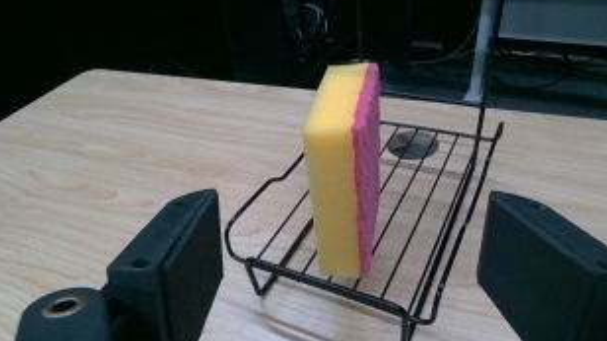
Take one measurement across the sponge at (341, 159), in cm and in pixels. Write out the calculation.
Physical size ≈ 12.2 cm
Edge pixels: (341, 66), (341, 274)
Size in the image = 274 − 66 = 208 px
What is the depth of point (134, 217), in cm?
39.5
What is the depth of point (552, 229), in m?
0.081
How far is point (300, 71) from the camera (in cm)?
162.2
